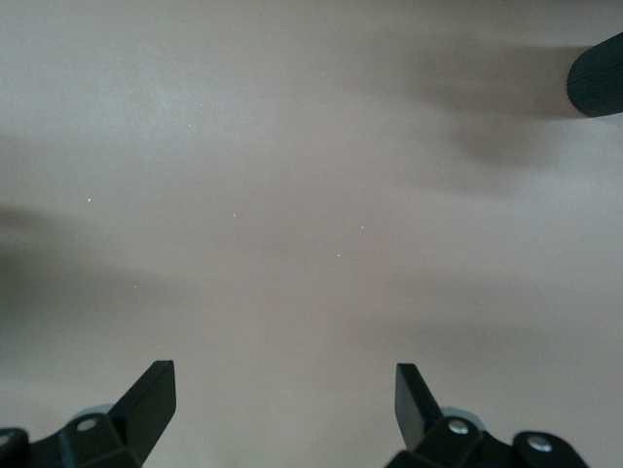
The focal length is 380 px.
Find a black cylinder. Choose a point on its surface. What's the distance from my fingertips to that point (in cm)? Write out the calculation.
Where the fingertips would meet: at (289, 372), depth ~ 16.4 cm
Black cylinder: at (596, 76), depth ~ 45.4 cm
Forward = object depth - fingertip depth = 45.4 - 16.4 = 29.0 cm
Right of the fingertips ~ 35.4 cm
Down from the fingertips ~ -25.3 cm
Straight-line distance = sqrt(forward**2 + right**2 + down**2) = sqrt(29.0**2 + 35.4**2 + (-25.3)**2) = 52.3 cm
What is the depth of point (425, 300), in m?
0.578
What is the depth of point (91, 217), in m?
0.569
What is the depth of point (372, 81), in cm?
52.8
